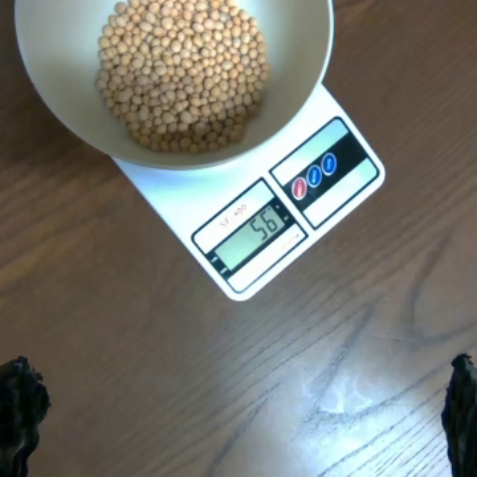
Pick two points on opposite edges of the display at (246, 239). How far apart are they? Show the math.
Actual size ≈ 5.2 cm
Edges: (221, 260), (277, 214)
Size in pixels = √((277 - 221)² + (260 - 214)²) = 72 px
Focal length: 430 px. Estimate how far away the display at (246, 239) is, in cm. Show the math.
Distance = focal length × actual size / size in pixels = 430 × 5.2 / 72 = 31.1 cm
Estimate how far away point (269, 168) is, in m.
0.310
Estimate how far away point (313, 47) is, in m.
0.247
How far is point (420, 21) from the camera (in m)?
0.348
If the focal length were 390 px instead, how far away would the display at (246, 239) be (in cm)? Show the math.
Distance = focal length × actual size / size in pixels = 390 × 5.2 / 72 = 28.2 cm
